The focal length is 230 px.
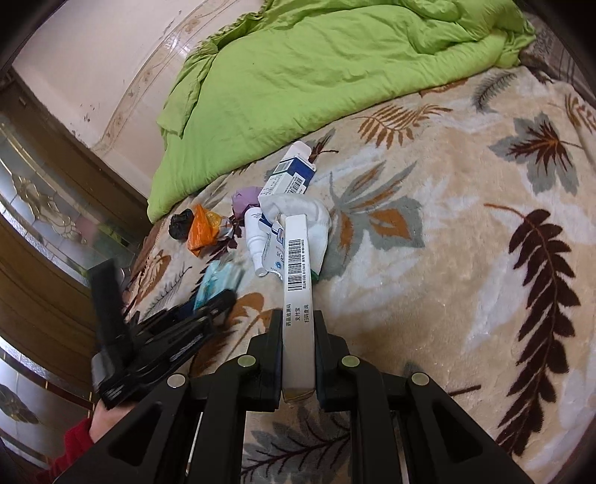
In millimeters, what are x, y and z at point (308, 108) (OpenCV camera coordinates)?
(29, -300, 388)

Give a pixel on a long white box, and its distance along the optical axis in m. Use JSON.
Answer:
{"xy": [298, 298], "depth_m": 0.113}

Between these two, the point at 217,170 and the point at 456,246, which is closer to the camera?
the point at 456,246

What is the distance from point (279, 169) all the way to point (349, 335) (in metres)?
0.237

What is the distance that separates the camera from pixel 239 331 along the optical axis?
22.3cm

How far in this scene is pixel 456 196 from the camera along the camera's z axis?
0.156 m

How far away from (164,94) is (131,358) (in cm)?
105.6

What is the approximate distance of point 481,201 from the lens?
0.456 ft

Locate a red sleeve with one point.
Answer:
[70, 446]

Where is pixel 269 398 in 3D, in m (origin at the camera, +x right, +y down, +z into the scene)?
(-0.008, 0.048, 0.066)

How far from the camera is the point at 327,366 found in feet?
0.258

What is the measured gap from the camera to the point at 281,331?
0.332 feet

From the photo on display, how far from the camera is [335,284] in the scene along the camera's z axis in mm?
190

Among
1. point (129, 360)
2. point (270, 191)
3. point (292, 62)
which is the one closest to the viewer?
point (129, 360)

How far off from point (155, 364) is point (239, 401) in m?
0.117

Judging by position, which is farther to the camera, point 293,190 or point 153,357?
point 293,190

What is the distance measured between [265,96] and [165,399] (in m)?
0.558

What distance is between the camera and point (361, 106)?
0.342 metres

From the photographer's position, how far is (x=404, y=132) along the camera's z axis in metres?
0.243
